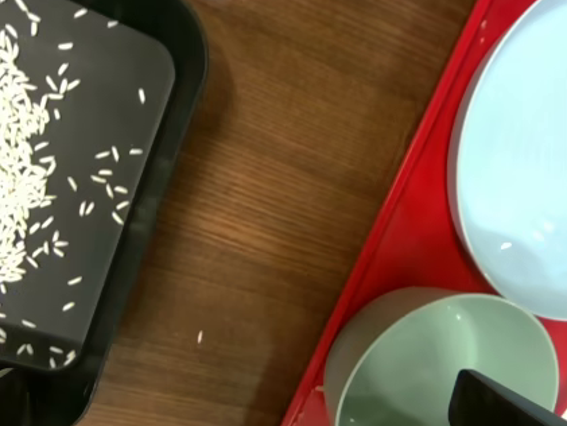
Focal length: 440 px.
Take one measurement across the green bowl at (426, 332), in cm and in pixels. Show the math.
Physical span: about 11.6 cm
Edges: (325, 383), (558, 383)
Apparent span = 558 - 325 = 233 px
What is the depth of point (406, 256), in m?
0.238
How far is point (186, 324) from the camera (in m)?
0.224
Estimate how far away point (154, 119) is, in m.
0.196
